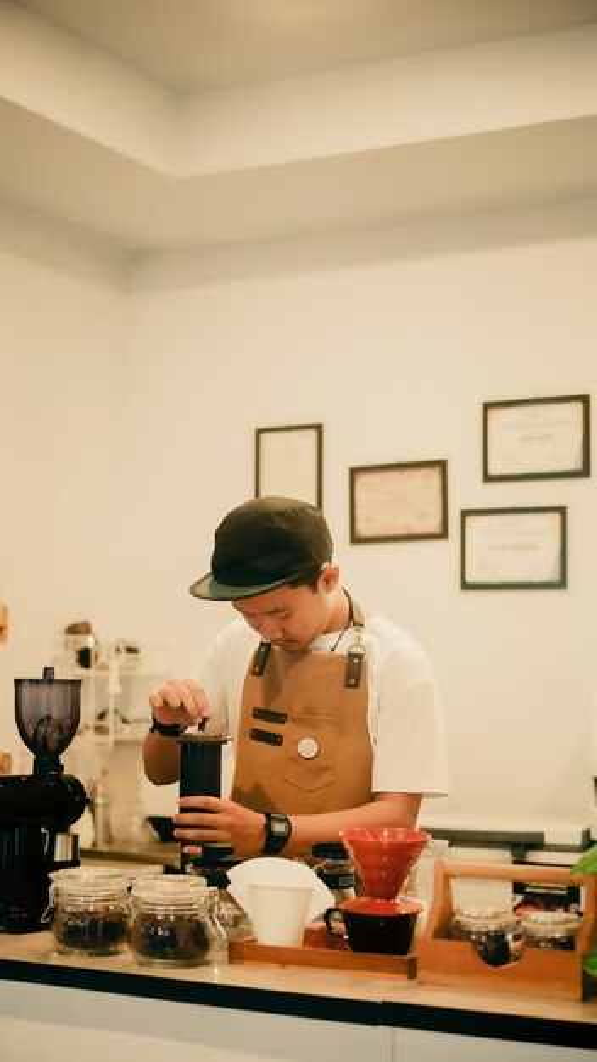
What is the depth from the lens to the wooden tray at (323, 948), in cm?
214.8
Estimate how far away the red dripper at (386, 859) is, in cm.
216.6
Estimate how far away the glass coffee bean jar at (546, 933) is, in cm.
206.2
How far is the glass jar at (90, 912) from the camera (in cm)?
226.8
